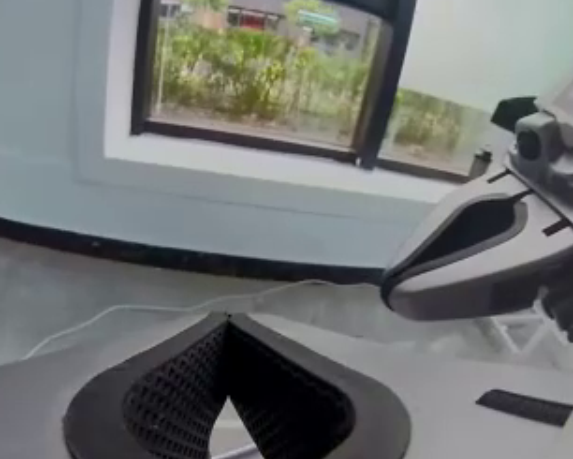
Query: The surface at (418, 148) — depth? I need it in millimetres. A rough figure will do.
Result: 1258
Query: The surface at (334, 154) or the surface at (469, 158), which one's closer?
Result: surface at (334, 154)
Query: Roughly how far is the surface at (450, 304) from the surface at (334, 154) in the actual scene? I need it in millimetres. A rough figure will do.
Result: 1042
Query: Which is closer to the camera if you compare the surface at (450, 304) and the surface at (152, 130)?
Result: surface at (450, 304)
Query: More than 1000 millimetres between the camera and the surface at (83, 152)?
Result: No
